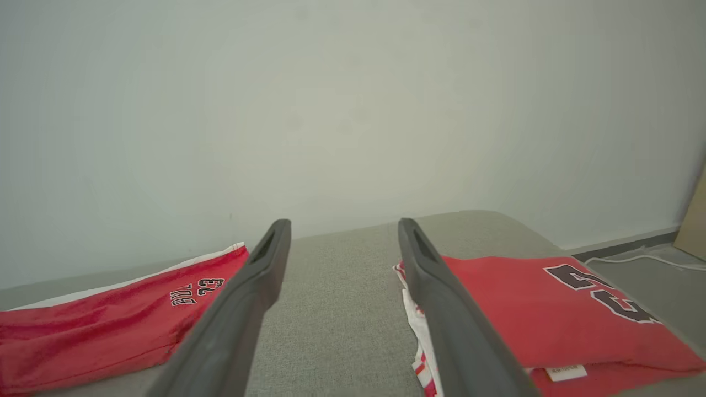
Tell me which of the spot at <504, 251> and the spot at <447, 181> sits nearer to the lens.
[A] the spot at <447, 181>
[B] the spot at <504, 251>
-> [B]
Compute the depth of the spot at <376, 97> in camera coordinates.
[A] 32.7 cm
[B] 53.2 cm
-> [B]
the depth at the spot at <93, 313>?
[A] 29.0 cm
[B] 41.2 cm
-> [A]
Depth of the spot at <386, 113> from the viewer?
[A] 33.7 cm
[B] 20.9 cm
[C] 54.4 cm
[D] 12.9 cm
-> [C]
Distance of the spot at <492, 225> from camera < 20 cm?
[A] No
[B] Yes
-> [A]
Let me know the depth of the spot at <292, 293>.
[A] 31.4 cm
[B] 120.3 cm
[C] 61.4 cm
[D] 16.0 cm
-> [A]
